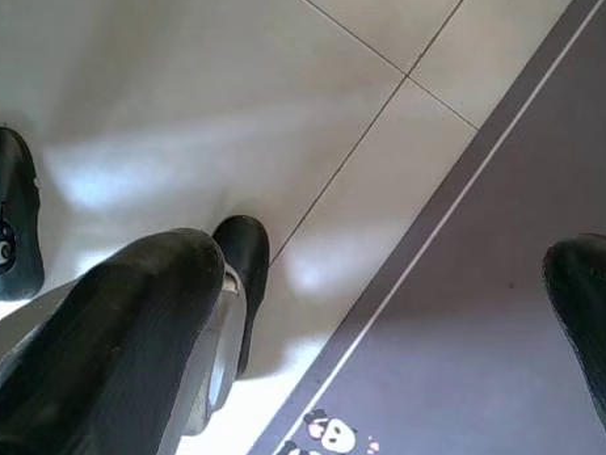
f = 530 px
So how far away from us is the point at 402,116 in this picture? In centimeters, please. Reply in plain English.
Close to 59.9cm.
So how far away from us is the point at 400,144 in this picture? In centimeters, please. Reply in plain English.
Close to 60.2cm.
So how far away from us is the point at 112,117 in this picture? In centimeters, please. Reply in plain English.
Close to 60.5cm.
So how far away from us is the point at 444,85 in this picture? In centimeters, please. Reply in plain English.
Close to 59.6cm.
